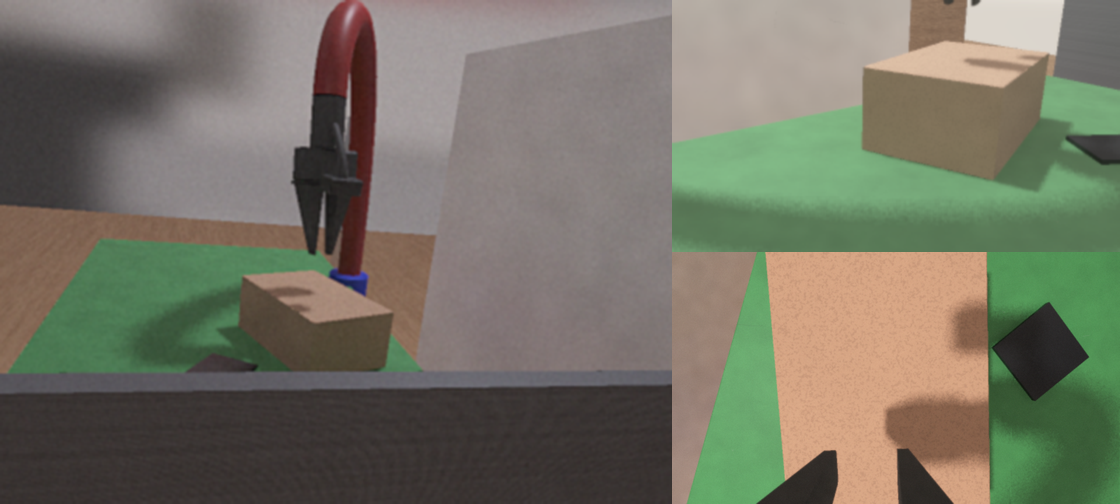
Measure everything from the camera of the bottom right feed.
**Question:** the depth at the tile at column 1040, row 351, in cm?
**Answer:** 24.6 cm

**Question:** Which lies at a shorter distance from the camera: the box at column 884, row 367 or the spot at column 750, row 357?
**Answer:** the box at column 884, row 367

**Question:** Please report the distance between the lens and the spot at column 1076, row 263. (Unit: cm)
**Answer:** 24.6 cm

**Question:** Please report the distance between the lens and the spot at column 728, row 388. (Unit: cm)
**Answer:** 24.1 cm

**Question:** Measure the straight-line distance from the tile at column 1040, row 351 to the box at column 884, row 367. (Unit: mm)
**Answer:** 180 mm

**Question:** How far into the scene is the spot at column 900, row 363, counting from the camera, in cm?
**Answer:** 15.8 cm

